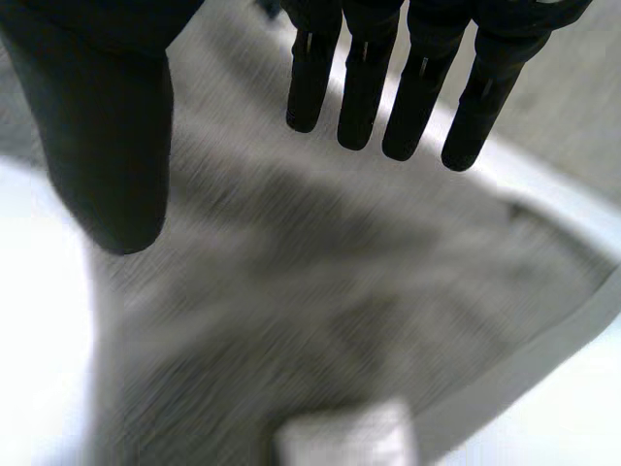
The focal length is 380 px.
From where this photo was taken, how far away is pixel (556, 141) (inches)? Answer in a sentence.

The distance from the camera to pixel (556, 141) is 23.6 in.

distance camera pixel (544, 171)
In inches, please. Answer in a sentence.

In camera coordinates, pixel (544, 171) has a depth of 23.4 in.

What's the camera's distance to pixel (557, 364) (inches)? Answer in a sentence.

From the lens, pixel (557, 364) is about 8.9 in away.

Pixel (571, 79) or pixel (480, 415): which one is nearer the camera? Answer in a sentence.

Of the two, pixel (571, 79) and pixel (480, 415), the one nearest the camera is pixel (480, 415).

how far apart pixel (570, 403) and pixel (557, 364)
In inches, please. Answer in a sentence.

The direct distance between pixel (570, 403) and pixel (557, 364) works out to 1.0 in.

